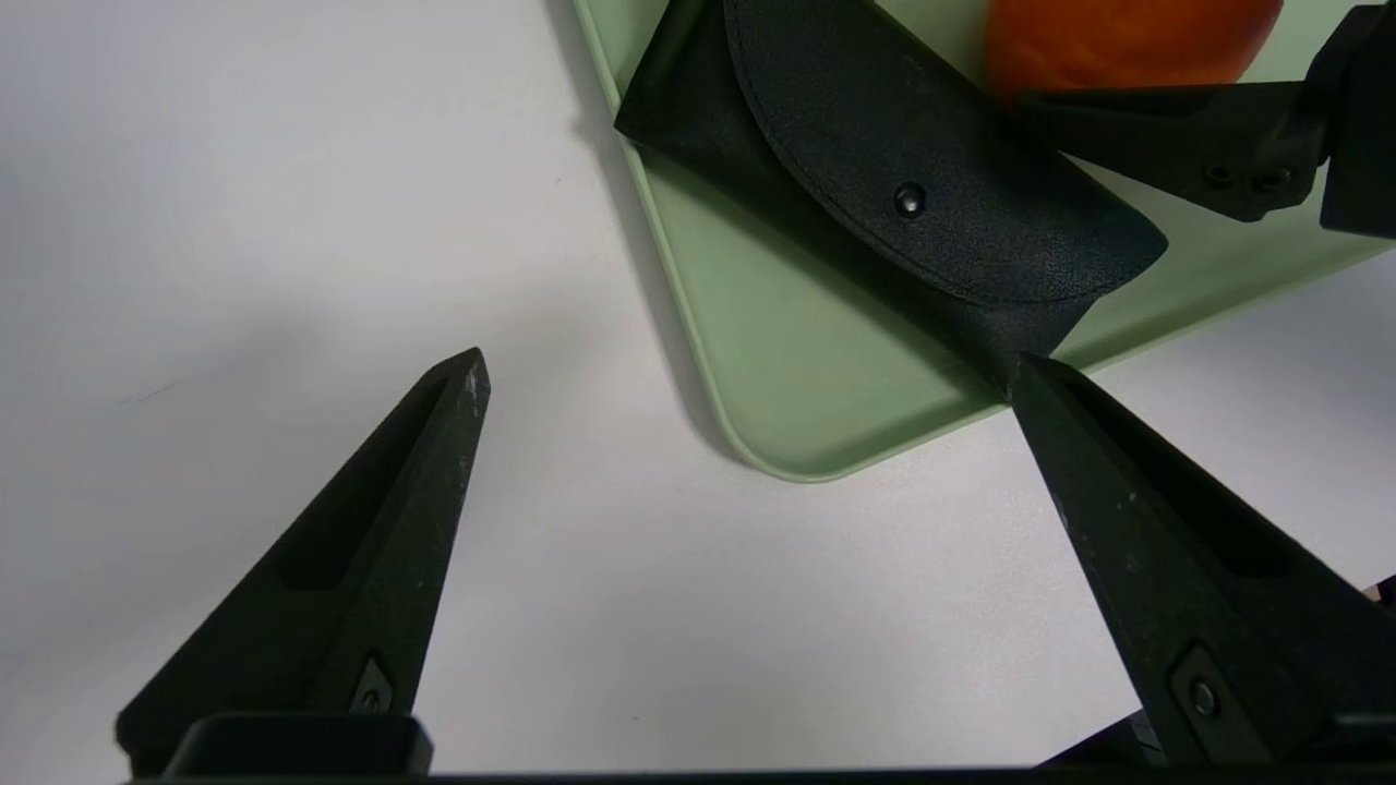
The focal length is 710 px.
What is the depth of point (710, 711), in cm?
23.8
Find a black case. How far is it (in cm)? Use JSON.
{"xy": [792, 96], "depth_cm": 19.1}
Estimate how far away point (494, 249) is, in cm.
21.7
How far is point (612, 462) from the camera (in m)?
0.23
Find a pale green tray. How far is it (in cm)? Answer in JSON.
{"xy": [835, 385], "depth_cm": 24.0}
